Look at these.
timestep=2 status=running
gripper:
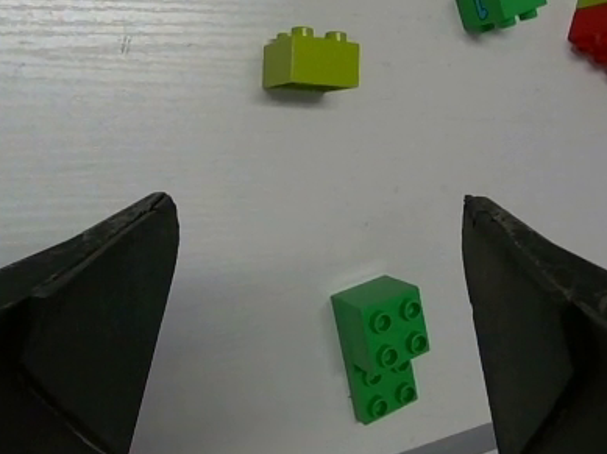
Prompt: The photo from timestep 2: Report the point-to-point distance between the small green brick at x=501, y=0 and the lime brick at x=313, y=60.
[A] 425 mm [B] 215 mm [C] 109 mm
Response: C

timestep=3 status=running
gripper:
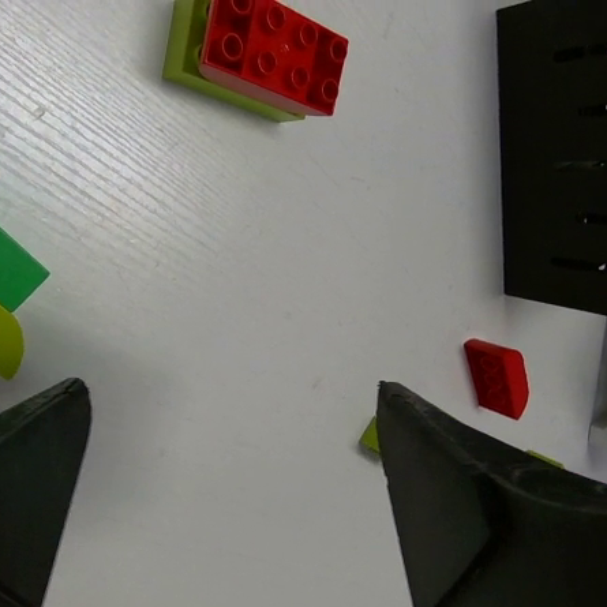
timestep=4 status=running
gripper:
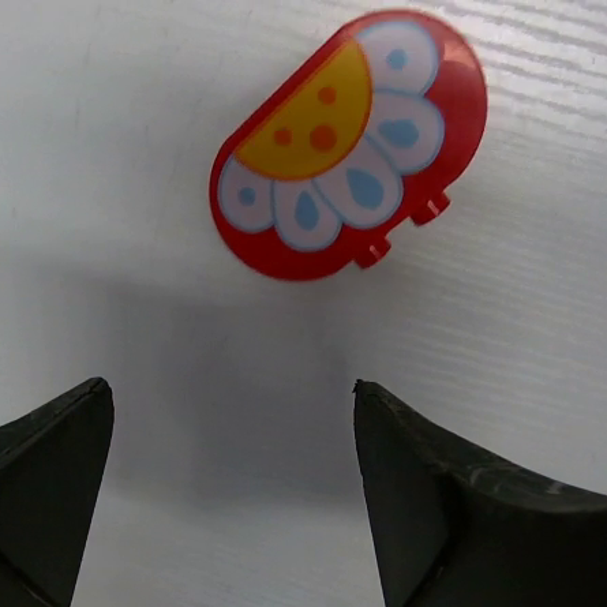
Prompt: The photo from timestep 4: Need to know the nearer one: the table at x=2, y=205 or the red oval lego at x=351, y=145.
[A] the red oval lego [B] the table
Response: A

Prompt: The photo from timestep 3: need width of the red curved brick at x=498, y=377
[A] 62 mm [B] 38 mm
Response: B

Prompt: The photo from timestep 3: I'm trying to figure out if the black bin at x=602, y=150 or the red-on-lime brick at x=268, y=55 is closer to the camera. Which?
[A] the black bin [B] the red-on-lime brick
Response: B

